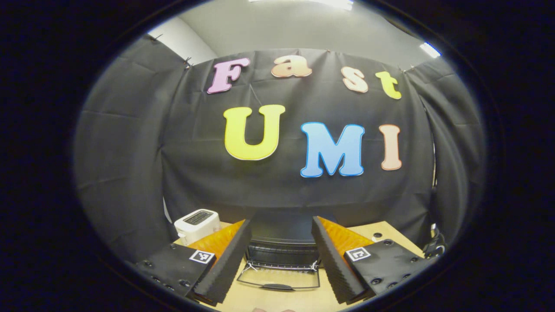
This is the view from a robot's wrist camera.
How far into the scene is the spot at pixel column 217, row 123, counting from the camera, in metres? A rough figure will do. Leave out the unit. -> 0.75
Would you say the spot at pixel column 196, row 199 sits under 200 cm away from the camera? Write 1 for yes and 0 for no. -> 1
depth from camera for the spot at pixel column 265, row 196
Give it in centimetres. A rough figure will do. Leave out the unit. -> 73
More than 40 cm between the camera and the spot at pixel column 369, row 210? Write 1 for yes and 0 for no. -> 1
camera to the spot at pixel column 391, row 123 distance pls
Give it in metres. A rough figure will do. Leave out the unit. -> 0.64
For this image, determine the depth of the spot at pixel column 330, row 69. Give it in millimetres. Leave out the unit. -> 660
